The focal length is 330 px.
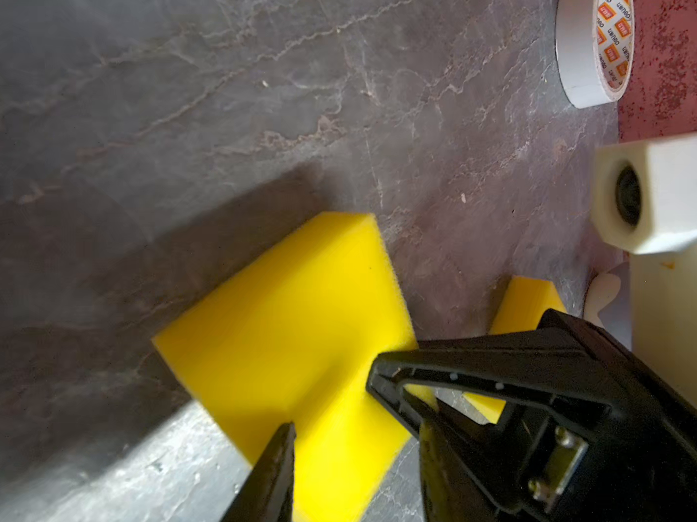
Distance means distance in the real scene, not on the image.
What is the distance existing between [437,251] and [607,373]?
0.09 meters

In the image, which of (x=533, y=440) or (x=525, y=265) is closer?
(x=533, y=440)

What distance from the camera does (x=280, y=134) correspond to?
0.390 feet

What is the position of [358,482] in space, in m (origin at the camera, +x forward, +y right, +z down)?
(0.124, 0.004, 0.076)

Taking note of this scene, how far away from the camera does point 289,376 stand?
0.330ft

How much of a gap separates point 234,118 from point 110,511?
11.7cm

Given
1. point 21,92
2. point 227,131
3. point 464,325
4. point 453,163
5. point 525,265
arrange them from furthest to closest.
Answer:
point 525,265 > point 464,325 > point 453,163 > point 227,131 > point 21,92

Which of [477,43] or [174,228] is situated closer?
[174,228]

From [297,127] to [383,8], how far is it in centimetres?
6.7

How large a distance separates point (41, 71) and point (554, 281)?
317mm

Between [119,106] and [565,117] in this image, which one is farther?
[565,117]

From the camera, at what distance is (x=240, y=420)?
3.63 inches

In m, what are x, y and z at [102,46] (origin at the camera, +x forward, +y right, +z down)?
(0.087, -0.065, -0.053)

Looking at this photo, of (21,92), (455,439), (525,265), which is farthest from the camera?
(525,265)

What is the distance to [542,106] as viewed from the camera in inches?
9.13

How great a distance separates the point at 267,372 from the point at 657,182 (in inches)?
4.62

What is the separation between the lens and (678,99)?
335mm

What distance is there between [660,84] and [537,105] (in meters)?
0.24

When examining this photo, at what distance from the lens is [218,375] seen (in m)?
0.09

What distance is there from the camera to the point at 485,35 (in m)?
0.18

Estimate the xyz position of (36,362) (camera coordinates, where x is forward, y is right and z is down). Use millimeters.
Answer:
(87, -79, 24)

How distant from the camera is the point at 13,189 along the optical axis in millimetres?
81

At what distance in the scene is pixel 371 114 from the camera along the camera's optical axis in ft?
0.47
